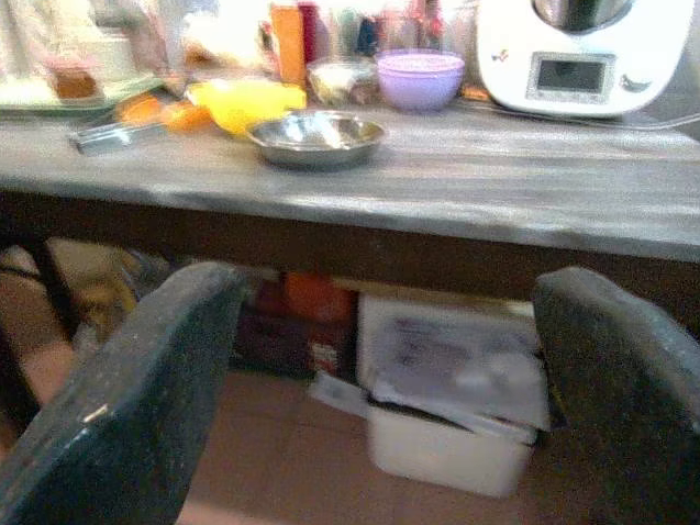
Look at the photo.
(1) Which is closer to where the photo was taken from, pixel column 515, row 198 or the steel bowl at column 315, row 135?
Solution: Pixel column 515, row 198.
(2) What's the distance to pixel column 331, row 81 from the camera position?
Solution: About 717 mm.
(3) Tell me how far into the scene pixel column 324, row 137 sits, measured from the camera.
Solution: About 536 mm.
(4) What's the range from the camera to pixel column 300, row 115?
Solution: About 542 mm.
